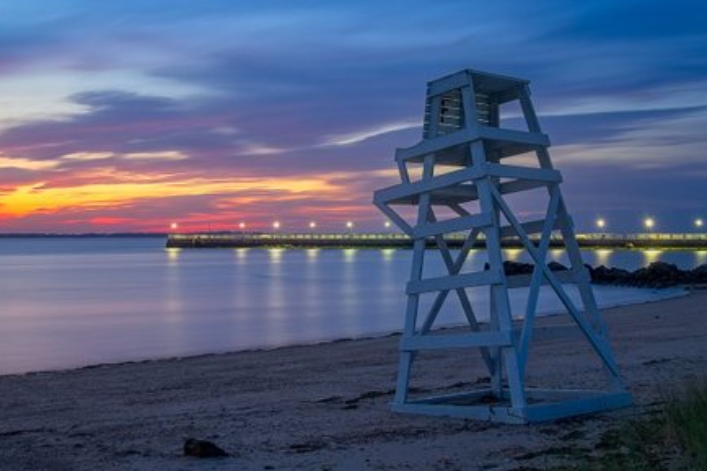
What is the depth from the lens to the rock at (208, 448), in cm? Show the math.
Edges: (182, 447), (228, 452)
True size across the line of sight ≈ 41.0 cm
Size in pixels = √((228 − 182)² + (452 − 447)²) = 46 px
Focal length ≈ 940 px
Distance from the camera = focal length × true size / size in pixels = 940 × 41.0 / 46 = 837.8 cm
